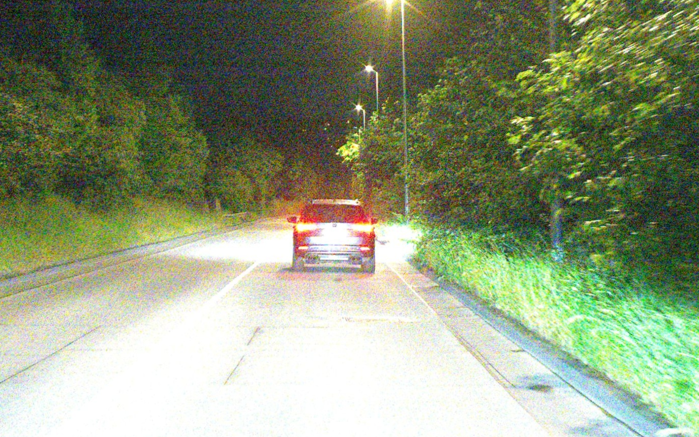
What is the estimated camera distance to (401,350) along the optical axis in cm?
1805

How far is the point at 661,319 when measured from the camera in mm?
12004

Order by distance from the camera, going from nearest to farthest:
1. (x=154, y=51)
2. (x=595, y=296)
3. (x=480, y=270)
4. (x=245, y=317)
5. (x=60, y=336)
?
(x=595, y=296), (x=60, y=336), (x=245, y=317), (x=480, y=270), (x=154, y=51)

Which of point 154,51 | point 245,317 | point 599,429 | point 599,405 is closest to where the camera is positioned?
point 599,429

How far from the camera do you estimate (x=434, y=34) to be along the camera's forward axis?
75.2 meters

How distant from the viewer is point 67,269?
35.0 m

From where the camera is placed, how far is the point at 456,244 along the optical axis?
107ft

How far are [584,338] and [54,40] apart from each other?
31.8 metres

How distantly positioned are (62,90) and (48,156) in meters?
4.10

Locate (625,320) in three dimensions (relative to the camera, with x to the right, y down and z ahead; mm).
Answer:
(2170, 798, 13753)

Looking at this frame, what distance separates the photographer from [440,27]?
75247mm

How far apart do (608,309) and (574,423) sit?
333 cm

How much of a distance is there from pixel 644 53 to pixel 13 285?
65.4 ft

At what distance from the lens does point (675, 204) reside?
1357 cm

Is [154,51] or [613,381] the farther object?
[154,51]

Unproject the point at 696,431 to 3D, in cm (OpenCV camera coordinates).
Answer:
(209, 128, 1053)

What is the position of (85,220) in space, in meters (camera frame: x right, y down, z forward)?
(-6.37, 0.04, 41.98)

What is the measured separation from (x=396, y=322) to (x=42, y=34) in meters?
24.9

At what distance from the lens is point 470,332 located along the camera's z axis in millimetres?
20527

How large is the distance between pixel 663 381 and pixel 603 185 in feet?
7.40

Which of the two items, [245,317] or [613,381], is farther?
[245,317]

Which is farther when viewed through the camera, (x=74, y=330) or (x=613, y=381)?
(x=74, y=330)

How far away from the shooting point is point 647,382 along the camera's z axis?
12384mm
